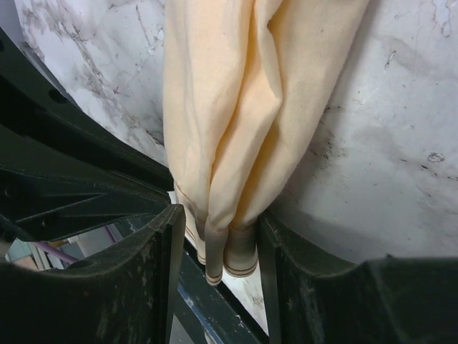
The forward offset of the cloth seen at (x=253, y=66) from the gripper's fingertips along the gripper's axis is 1.0 centimeters.
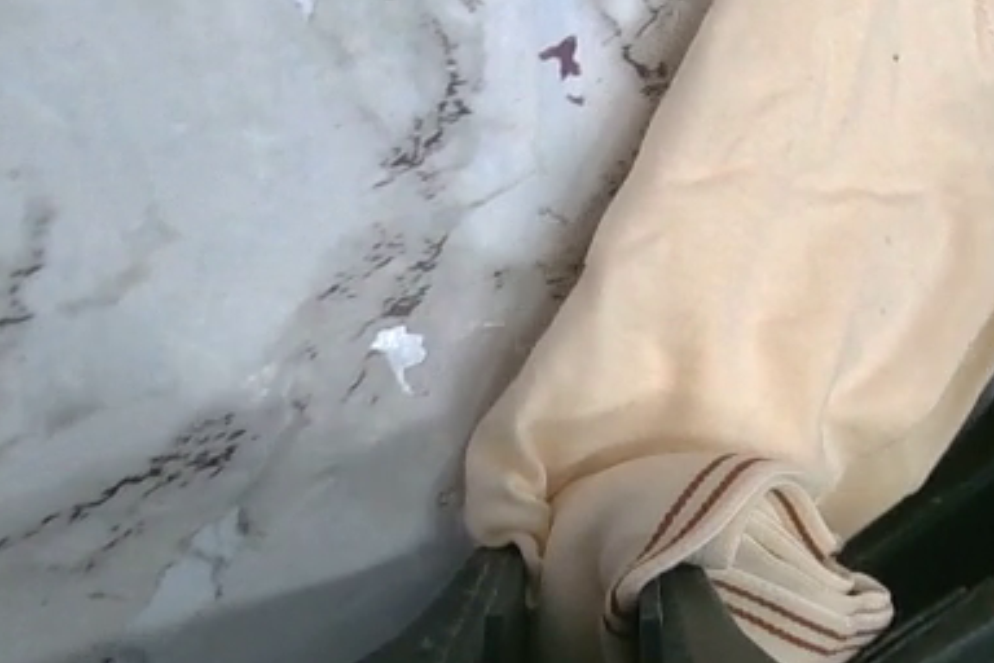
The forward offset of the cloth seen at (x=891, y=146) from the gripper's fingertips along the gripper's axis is 6.3 centimeters.
